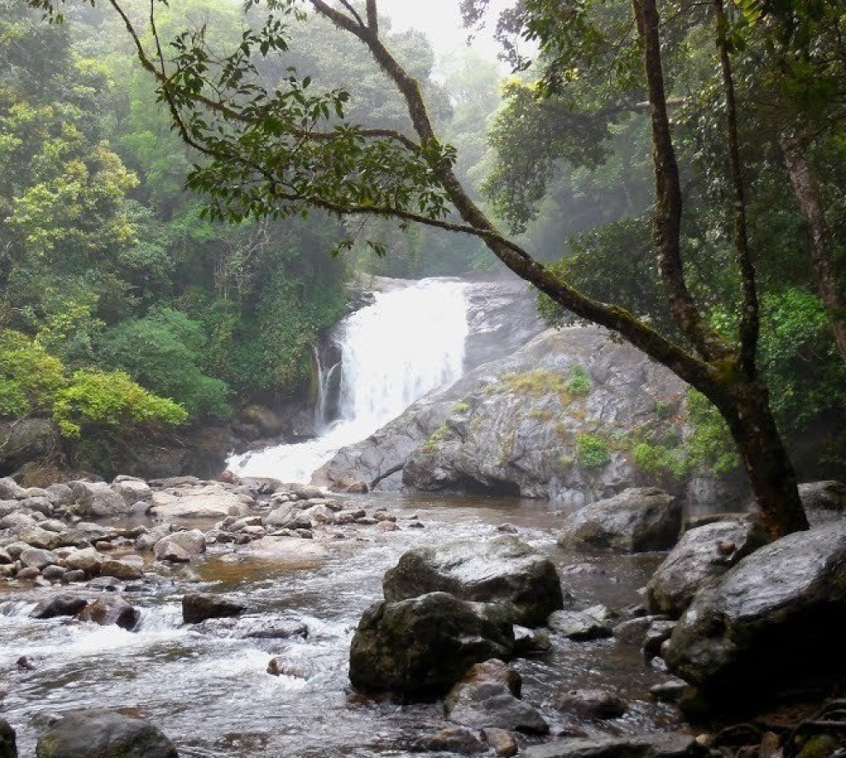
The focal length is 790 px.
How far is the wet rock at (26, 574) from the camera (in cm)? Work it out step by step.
Edge pixels: (16, 573), (40, 573)
Actual size: about 31.7 cm
Size in pixels = 40 - 16 = 24 px
Distance from the camera = focal length * actual size / size in pixels = 790 * 31.7 / 24 = 1043.5 cm
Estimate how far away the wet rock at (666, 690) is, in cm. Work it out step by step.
Edge pixels: (651, 696), (687, 684)
Actual size: about 27.0 cm
Size in pixels = sqrt((687 - 651)^2 + (696 - 684)^2) = 38 px
Distance from the camera = focal length * actual size / size in pixels = 790 * 27.0 / 38 = 561.3 cm
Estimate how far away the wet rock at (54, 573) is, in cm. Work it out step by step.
Edge pixels: (41, 572), (66, 572)
Actual size: about 32.5 cm
Size in pixels = 66 - 41 = 25 px
Distance from the camera = focal length * actual size / size in pixels = 790 * 32.5 / 25 = 1027.0 cm
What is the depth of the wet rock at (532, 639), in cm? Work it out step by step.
Edge pixels: (513, 643), (551, 643)
Actual size: about 33.3 cm
Size in pixels = 551 - 513 = 38 px
Distance from the camera = focal length * actual size / size in pixels = 790 * 33.3 / 38 = 692.3 cm
